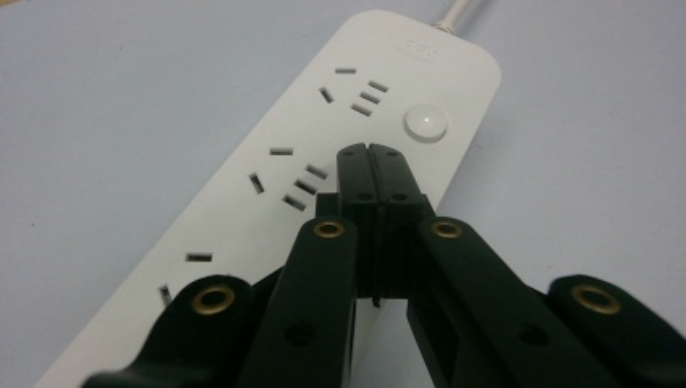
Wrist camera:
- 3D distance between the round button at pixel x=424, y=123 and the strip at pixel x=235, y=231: 0.08 meters
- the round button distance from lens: 0.13 meters
